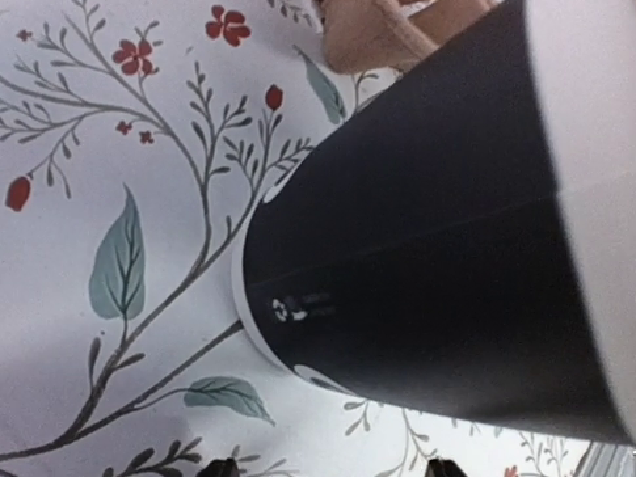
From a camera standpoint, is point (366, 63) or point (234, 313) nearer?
point (234, 313)

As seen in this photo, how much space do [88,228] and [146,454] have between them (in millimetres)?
55

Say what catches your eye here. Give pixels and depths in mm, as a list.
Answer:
- black cup [439, 273]: 57 mm

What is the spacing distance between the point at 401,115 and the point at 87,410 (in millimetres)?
89

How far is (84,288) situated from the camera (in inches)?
3.66

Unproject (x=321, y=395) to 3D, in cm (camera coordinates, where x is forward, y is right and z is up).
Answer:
(12.7, 0.1, -4.6)

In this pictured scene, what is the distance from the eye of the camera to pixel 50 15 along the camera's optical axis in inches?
3.81

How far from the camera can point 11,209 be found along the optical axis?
8.5 centimetres

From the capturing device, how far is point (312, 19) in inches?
6.23

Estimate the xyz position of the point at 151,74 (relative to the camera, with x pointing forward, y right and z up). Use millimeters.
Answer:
(114, -47, 46)

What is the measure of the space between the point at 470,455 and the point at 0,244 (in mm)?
180

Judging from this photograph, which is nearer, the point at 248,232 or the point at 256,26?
the point at 248,232

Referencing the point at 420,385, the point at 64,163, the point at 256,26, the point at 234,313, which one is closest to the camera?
the point at 420,385

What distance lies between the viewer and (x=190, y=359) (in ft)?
0.345

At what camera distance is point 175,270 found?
0.354 feet

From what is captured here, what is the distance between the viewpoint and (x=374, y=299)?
0.068 meters

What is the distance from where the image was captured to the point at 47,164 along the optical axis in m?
0.092

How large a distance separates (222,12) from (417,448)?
165mm
